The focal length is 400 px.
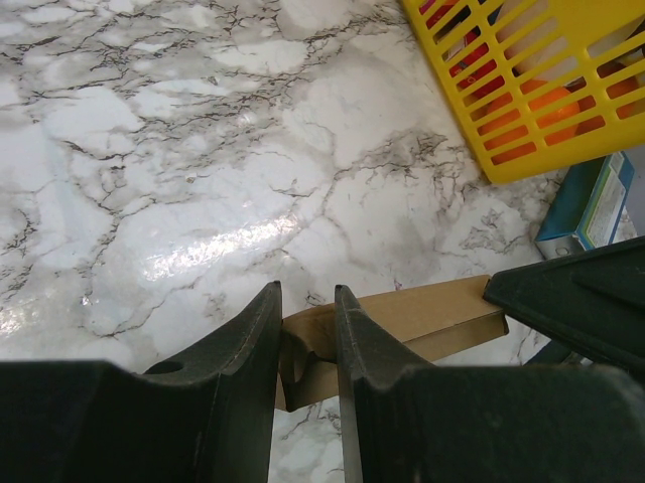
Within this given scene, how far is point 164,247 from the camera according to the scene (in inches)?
8.17

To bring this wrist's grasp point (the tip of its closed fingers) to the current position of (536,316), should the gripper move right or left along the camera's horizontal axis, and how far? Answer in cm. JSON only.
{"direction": "right", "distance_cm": 9.9}

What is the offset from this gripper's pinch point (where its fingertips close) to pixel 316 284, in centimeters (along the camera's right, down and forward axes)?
(0.1, 0.5, 10.0)

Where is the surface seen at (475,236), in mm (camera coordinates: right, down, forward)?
(129, -8, 339)

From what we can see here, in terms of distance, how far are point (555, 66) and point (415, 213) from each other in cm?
14.2

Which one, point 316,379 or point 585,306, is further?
point 585,306

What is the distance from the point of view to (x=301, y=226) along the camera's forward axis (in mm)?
253

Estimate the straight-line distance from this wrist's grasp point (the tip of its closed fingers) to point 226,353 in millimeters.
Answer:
66

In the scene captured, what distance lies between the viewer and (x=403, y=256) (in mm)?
291

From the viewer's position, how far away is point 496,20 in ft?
0.994

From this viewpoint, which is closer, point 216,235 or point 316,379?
point 316,379

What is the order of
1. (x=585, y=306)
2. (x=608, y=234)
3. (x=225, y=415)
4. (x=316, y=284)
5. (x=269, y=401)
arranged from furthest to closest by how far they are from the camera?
(x=608, y=234) → (x=316, y=284) → (x=585, y=306) → (x=269, y=401) → (x=225, y=415)

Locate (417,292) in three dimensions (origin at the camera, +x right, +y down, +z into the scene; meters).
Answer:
(0.042, 0.021, 0.180)

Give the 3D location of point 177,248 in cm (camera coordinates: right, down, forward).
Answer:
(-7.9, 0.1, 21.1)

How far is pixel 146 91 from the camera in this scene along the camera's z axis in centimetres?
22.2

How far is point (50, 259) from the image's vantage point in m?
0.181

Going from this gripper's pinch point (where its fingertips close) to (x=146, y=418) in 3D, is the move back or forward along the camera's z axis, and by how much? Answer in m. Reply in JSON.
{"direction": "back", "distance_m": 0.104}

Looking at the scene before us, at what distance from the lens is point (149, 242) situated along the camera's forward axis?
0.204m

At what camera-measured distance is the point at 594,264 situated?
6.58 inches

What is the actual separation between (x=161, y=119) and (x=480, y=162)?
0.904 ft

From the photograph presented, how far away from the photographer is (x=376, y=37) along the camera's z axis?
1.101ft

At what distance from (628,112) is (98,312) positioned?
33.4cm

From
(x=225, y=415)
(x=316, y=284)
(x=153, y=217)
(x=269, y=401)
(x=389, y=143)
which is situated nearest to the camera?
(x=225, y=415)

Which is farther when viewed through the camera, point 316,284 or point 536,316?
point 316,284

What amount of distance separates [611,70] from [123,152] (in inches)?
12.17

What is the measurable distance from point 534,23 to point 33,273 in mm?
337

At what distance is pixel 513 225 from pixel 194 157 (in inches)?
11.55
